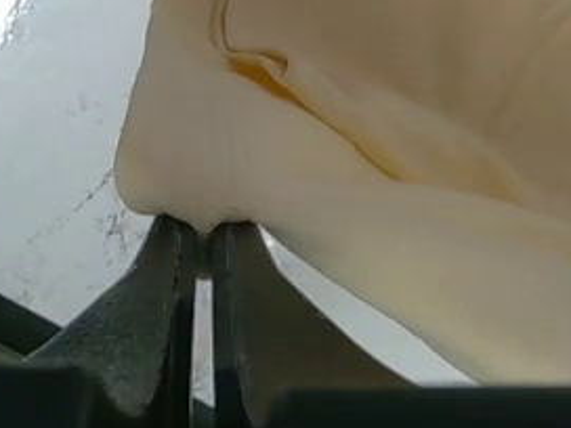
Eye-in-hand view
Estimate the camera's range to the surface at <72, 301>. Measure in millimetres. 352 millimetres.
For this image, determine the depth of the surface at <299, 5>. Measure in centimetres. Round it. 29 centimetres.
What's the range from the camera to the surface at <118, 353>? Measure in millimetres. 84 millimetres.
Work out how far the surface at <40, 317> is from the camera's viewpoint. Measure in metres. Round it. 0.36 metres.
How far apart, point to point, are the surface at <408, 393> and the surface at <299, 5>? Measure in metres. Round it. 0.26 metres.
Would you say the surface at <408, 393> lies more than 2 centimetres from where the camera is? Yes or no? Yes.
